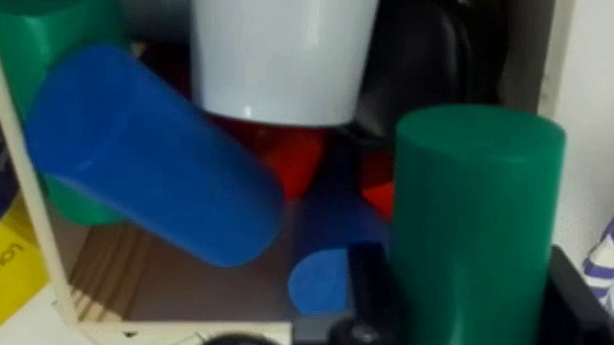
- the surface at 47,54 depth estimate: 6.7in
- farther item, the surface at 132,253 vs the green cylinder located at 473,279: the surface at 132,253
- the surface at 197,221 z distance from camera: 7.1in
